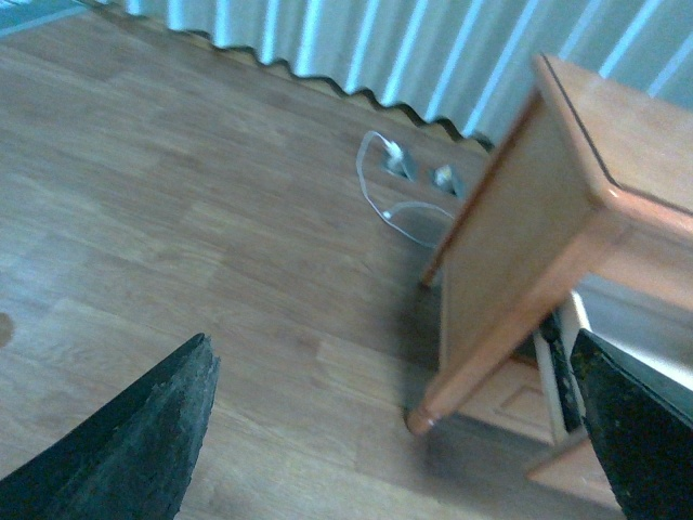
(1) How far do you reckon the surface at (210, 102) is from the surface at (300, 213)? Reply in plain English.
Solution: The distance is about 55 centimeters.
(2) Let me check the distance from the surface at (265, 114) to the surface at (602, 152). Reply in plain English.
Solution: 114 centimeters
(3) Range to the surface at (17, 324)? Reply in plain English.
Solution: It's 68 centimeters away.
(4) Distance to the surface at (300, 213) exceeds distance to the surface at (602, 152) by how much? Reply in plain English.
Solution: About 65 centimeters.
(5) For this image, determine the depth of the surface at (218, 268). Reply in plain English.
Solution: Close to 88 centimeters.
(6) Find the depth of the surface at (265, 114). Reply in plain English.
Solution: Close to 137 centimeters.
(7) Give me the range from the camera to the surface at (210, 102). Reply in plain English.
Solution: Roughly 133 centimeters.
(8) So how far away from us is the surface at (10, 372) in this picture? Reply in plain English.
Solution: It's 63 centimeters away.
